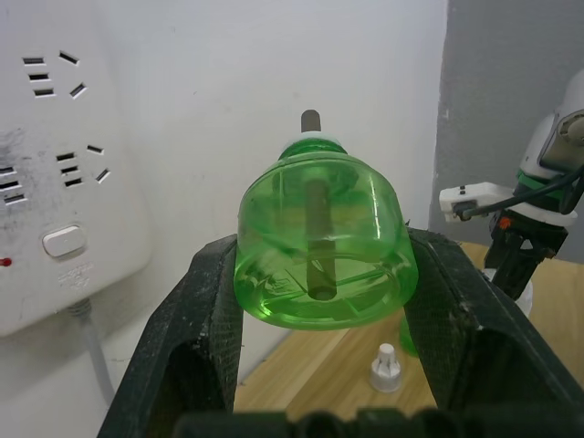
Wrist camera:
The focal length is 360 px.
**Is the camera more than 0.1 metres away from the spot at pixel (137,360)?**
No.

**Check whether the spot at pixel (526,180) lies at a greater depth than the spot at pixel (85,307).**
Yes.

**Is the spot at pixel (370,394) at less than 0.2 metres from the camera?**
No.

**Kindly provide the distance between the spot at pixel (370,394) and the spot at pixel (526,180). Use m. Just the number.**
0.232

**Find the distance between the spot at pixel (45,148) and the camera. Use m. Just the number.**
0.176

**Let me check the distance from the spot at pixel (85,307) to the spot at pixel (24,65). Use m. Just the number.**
0.146

